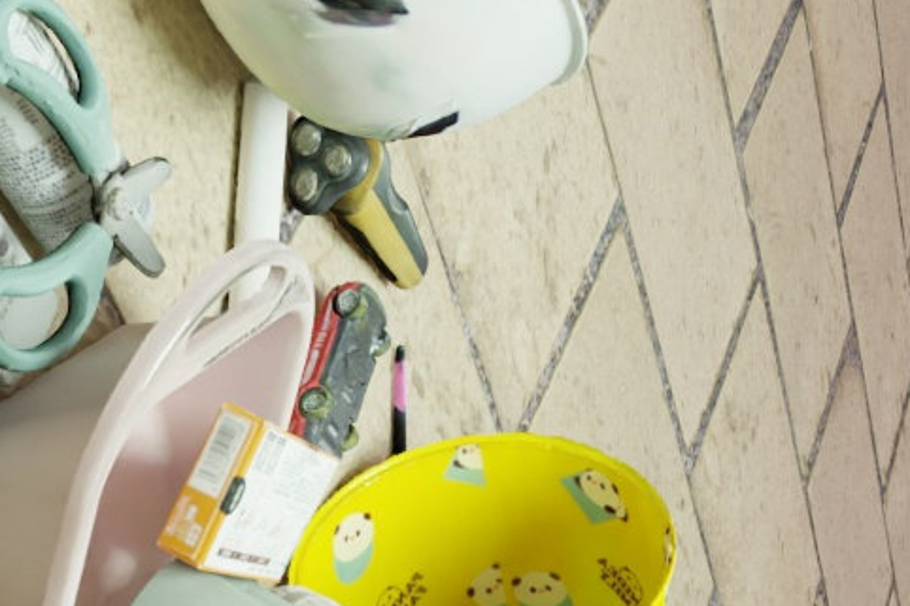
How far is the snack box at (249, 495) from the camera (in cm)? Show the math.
Opposite edges: (286, 430), (214, 573)
Physical size ~ 8.0 cm
Size in the image = sqrt((286 - 214)**2 + (573 - 430)**2) = 160 px
Focal length ~ 1730 px
Distance from the camera = focal length * physical size / size in the image = 1730 * 8.0 / 160 = 86.5 cm
